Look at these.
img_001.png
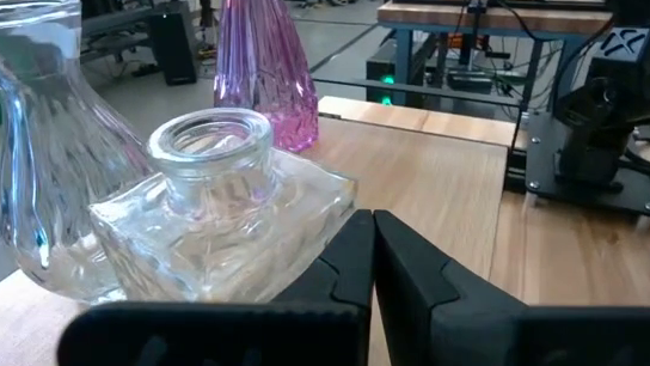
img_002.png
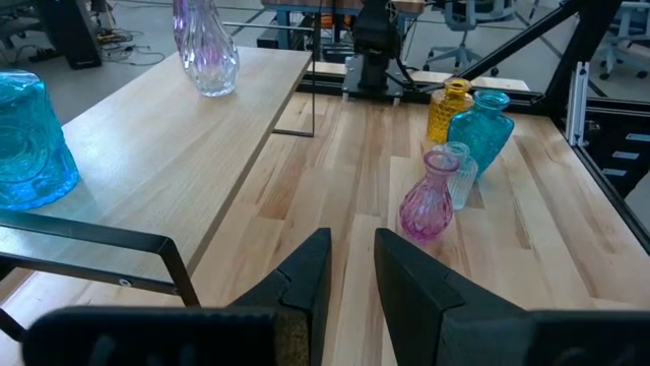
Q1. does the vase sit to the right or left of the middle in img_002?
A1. right

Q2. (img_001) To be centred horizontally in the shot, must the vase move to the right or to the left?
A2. right

